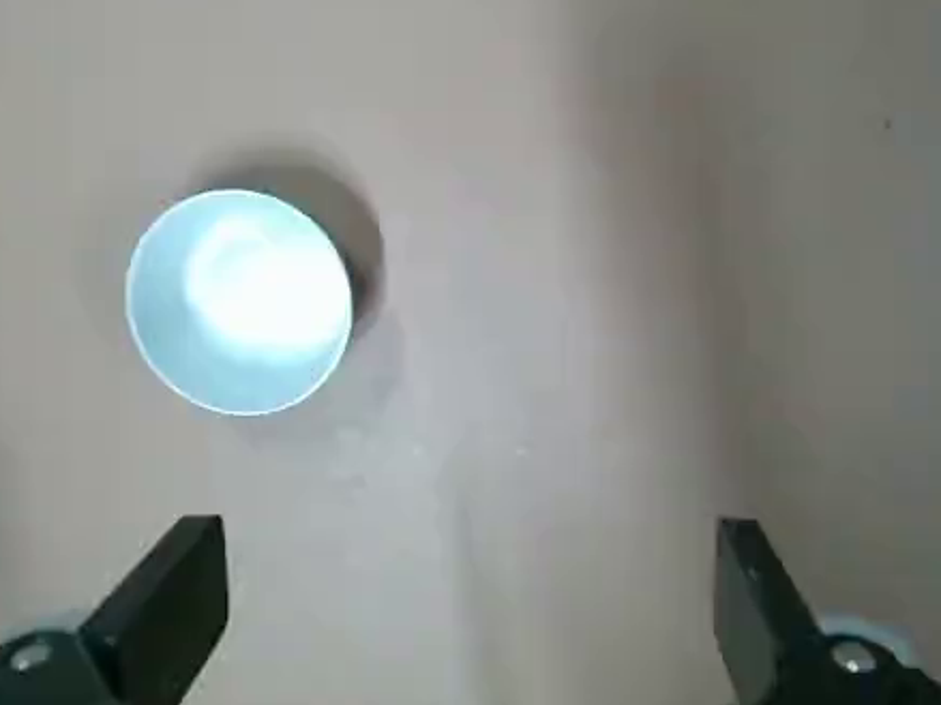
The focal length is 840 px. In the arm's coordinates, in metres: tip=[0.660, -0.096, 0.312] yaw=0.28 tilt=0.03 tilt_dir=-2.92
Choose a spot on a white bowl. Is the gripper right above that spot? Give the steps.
White bowl: pixel (236, 301)
Spot straight below the gripper: (533, 281)
Offset right in the image ≈ -0.168 m
Offset up in the image ≈ -0.011 m
Image right, in the arm's axes = (cos(yaw), sin(yaw)) = (cos(0.28), sin(0.28)) = (0.961, 0.276)
Image up, in the arm's axes = (-sin(yaw), cos(yaw)) = (-0.276, 0.961)
Move = offset right × image right + offset up × image up = -0.168 × (0.961, 0.276) + (-0.011) × (-0.276, 0.961) = (-0.158, -0.057) m
New position = tip + move = (0.660, -0.096) + (-0.158, -0.057) = (0.502, -0.153) m
Length of the move = √((-0.158)² + (-0.057)²) = 0.168 m
Lined up (within 0.02 m)? 0.168 ≥ 0.02, so no
